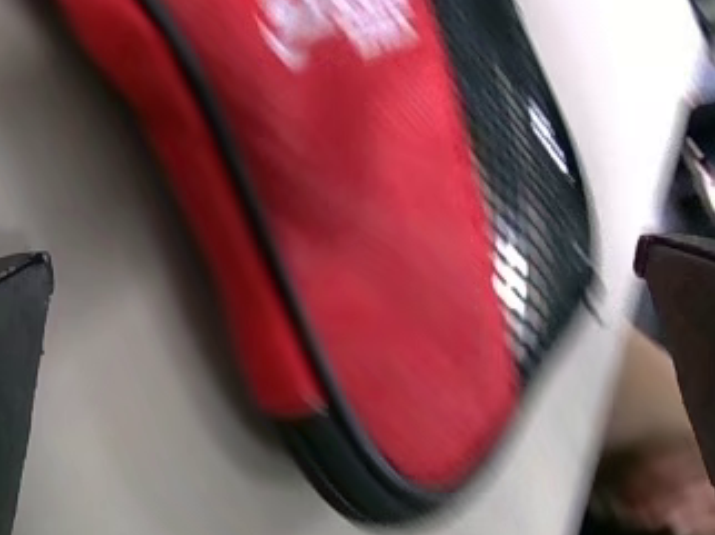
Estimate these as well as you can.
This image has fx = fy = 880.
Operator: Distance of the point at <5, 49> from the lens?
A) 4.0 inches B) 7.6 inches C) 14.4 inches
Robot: A) 4.0 inches
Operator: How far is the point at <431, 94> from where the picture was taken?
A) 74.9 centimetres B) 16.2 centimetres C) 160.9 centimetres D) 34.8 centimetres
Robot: B) 16.2 centimetres
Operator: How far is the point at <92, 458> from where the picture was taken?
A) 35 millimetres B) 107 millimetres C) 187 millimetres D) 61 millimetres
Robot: B) 107 millimetres
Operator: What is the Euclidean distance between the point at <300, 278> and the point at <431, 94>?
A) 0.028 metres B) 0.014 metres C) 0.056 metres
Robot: C) 0.056 metres
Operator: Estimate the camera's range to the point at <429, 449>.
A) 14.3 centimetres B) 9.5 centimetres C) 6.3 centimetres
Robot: A) 14.3 centimetres
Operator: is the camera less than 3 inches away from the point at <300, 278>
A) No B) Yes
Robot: A) No
